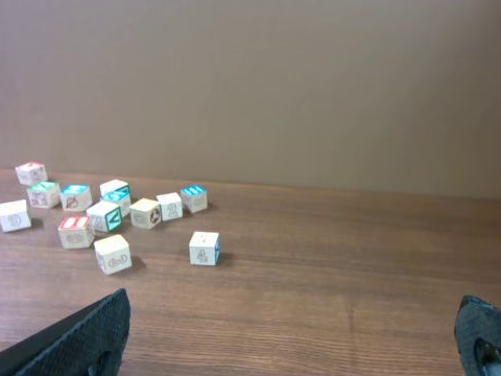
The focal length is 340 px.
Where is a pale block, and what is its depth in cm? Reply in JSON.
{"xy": [12, 210], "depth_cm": 44.2}
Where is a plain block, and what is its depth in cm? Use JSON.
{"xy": [205, 241], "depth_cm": 40.5}
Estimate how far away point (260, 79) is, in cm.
56.4
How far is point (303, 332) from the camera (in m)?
0.33
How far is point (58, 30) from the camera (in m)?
0.54
